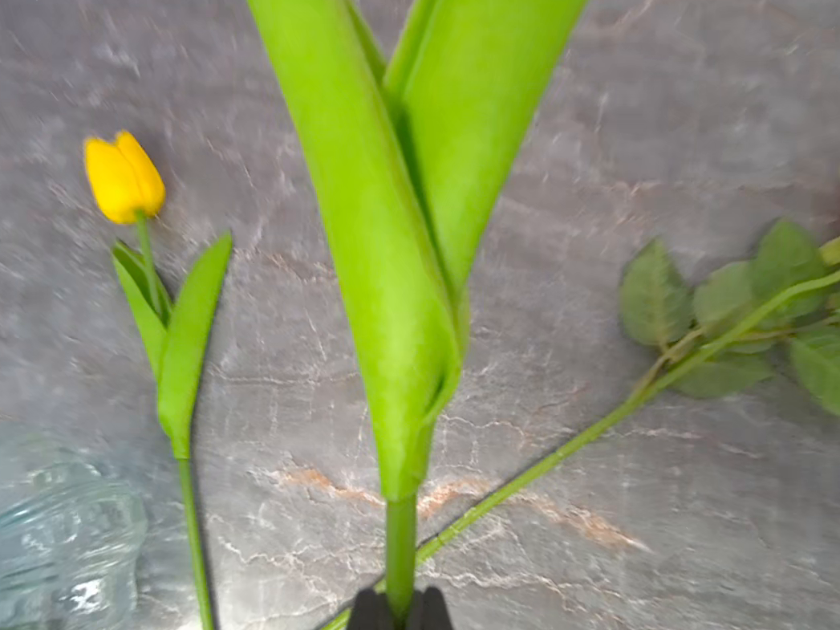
the yellow tulip grip opening	3 cm
the yellow tulip camera distance	28 cm
